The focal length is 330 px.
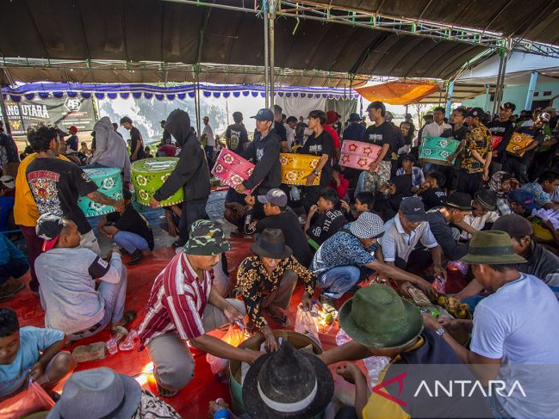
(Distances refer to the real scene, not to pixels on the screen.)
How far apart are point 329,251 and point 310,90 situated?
44.3ft

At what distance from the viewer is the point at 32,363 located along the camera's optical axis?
1.98 metres

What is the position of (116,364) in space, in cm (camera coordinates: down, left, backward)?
(121, 127, -255)

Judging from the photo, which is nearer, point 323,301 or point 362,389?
point 362,389

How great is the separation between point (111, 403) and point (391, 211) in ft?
14.6

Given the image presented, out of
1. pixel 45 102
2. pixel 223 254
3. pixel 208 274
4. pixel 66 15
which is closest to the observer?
pixel 208 274

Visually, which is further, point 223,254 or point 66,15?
point 66,15

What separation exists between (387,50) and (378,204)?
6610 mm

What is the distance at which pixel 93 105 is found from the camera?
44.5 ft

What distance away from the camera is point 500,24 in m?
7.25

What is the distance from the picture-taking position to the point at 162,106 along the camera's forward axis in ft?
47.1

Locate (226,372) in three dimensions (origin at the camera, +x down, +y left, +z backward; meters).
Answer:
(1.19, 0.38, -2.40)

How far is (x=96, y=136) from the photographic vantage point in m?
4.52

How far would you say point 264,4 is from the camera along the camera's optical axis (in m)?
4.40

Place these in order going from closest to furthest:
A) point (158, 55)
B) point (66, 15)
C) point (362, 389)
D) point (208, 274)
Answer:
point (362, 389) → point (208, 274) → point (66, 15) → point (158, 55)

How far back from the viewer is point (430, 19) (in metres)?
6.45

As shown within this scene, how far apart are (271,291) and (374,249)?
1.14 m

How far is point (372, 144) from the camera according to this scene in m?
5.29

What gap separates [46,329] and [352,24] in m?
6.13

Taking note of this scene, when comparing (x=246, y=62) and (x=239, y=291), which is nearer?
(x=239, y=291)

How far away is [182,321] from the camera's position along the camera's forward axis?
199 cm

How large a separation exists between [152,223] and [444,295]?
4.49 m

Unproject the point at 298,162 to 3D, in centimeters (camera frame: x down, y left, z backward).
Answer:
(-68, -27, -476)
